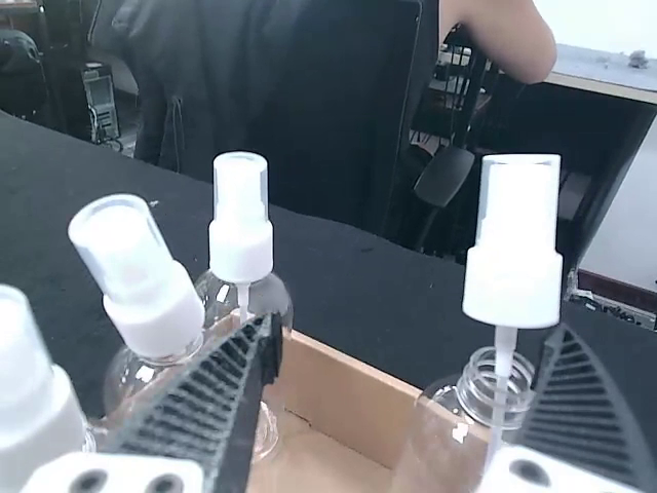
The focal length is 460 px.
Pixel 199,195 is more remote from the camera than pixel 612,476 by 33.0 centimetres.
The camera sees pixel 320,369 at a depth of 20.9 centimetres.
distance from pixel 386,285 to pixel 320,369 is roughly 12.5 centimetres
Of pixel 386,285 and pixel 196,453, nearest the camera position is pixel 196,453.
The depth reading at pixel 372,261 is 34.2 centimetres.
